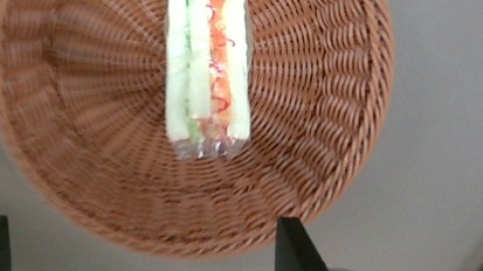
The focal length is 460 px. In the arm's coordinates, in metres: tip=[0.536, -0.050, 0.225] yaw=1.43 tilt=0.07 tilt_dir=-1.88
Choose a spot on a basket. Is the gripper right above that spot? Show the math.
Basket: pixel (76, 55)
Going straight down, the gripper lands at: (167, 148)
Offset right in the picture ≈ -0.085 m
Offset up in the picture ≈ 0.038 m
Picture right, in the arm's axes = (cos(yaw), sin(yaw)) = (cos(1.43), sin(1.43)) = (0.140, 0.990)
Picture up, in the arm's axes = (-sin(yaw), cos(yaw)) = (-0.990, 0.140)
Move = offset right × picture right + offset up × picture up = -0.085 × (0.140, 0.990) + 0.038 × (-0.990, 0.140) = (-0.050, -0.079) m
Goal = tip + move = (0.536, -0.050) + (-0.050, -0.079) = (0.486, -0.129) m
Length of the move = √((-0.050)² + (-0.079)²) = 0.093 m
Lined up (within 0.02 m)? 0.093 ≥ 0.02, so no
